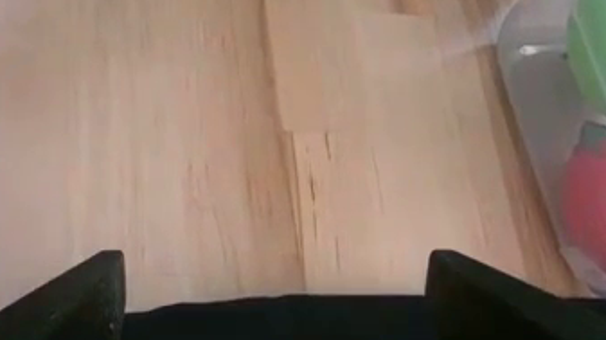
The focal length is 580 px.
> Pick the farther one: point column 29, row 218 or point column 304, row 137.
point column 304, row 137
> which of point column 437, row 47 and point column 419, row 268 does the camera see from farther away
point column 437, row 47
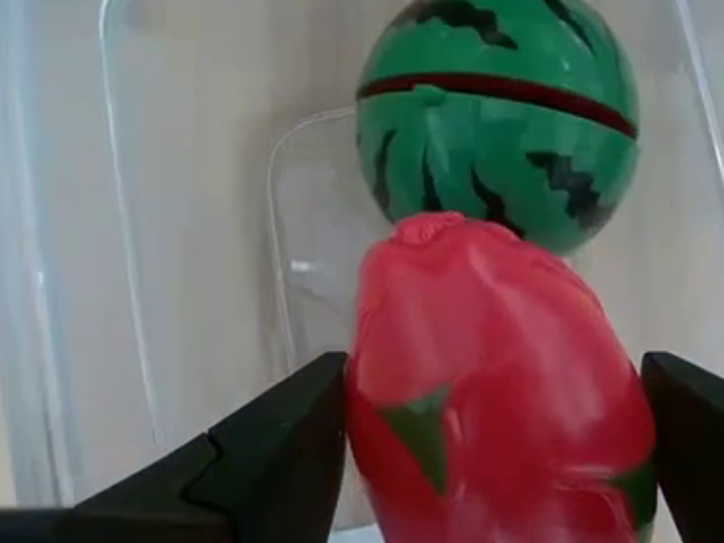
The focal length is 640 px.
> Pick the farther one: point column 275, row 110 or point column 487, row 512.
point column 275, row 110
